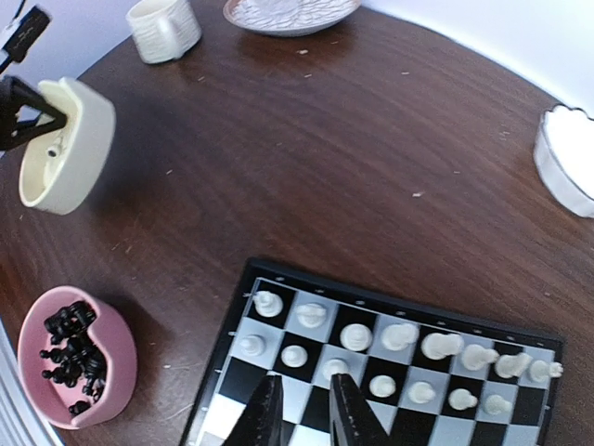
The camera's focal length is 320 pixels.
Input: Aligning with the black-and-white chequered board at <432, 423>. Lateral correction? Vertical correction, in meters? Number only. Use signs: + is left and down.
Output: [-0.091, 0.117]
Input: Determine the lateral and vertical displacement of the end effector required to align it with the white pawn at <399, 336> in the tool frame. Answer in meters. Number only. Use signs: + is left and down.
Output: [-0.068, 0.072]
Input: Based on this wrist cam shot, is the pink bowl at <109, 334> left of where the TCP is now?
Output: Yes.
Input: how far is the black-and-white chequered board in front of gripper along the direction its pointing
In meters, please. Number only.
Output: 0.044
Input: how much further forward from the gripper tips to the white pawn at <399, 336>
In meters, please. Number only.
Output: 0.095
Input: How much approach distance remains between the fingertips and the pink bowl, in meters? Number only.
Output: 0.089
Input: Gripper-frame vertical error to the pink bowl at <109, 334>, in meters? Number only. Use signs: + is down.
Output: 0.077
